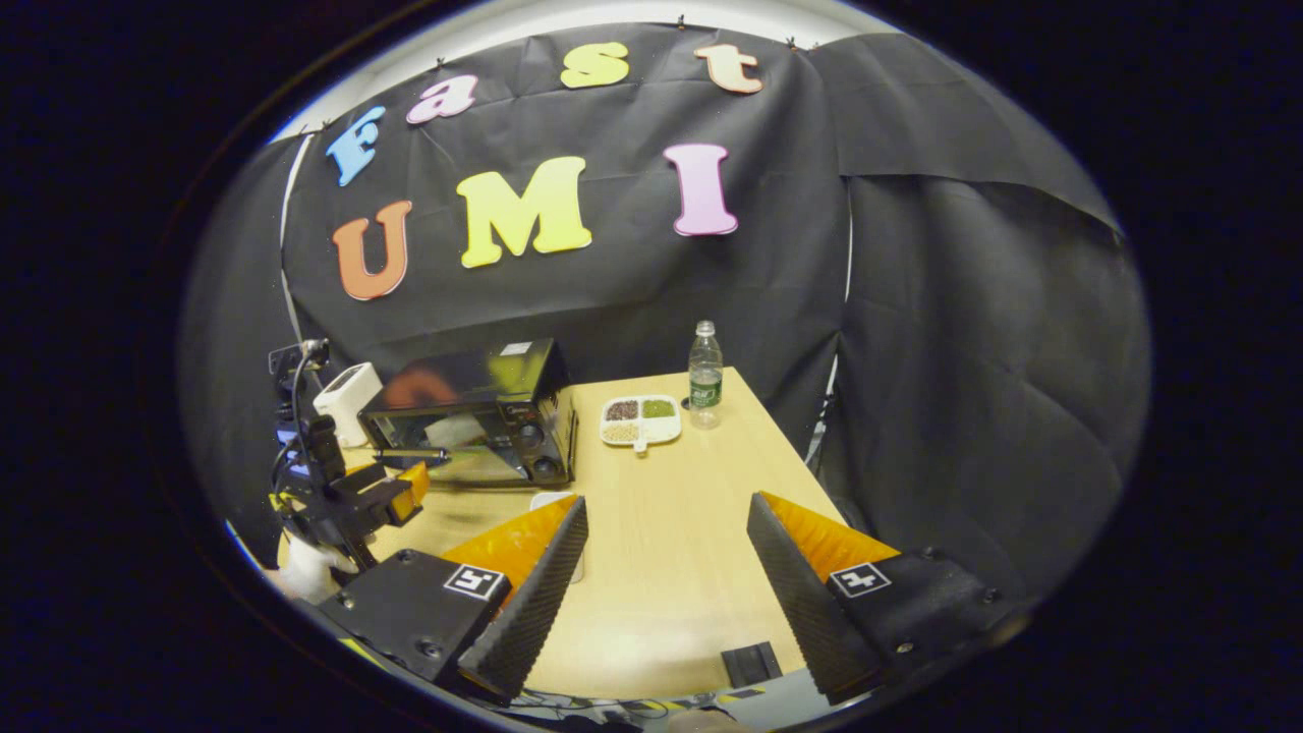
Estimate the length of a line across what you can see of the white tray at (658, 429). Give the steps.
Physical size ≈ 15.9 cm
Edge pixels: (599, 424), (680, 424)
Apparent size = 680 − 599 = 81 px
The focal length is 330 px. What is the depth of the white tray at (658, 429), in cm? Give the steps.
Depth = focal length × physical size ÷ apparent size = 330 × 15.9 ÷ 81 = 64.8 cm
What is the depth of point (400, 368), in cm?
73.0
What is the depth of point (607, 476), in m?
0.517
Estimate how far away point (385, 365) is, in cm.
70.4
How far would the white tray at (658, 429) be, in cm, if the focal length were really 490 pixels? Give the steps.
Depth = focal length × physical size ÷ apparent size = 490 × 15.9 ÷ 81 = 96.2 cm
